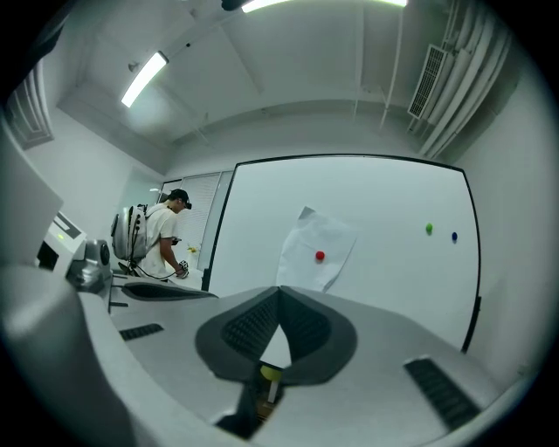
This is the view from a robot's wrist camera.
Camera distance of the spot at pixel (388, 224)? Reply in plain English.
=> In camera coordinates, the spot at pixel (388, 224) has a depth of 37.1 centimetres.
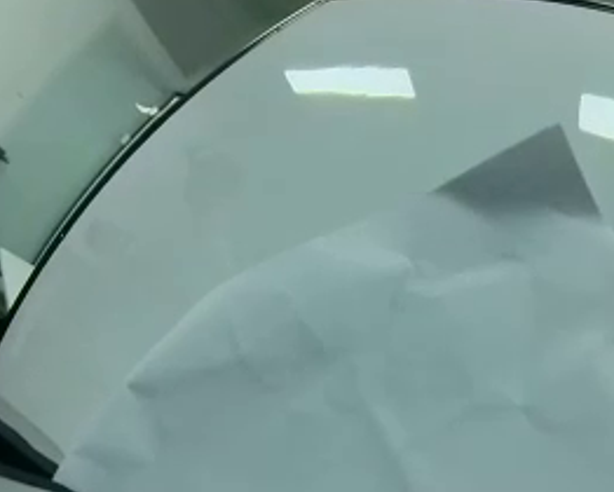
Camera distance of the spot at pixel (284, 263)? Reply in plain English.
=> In camera coordinates, the spot at pixel (284, 263) has a depth of 17.9 centimetres.
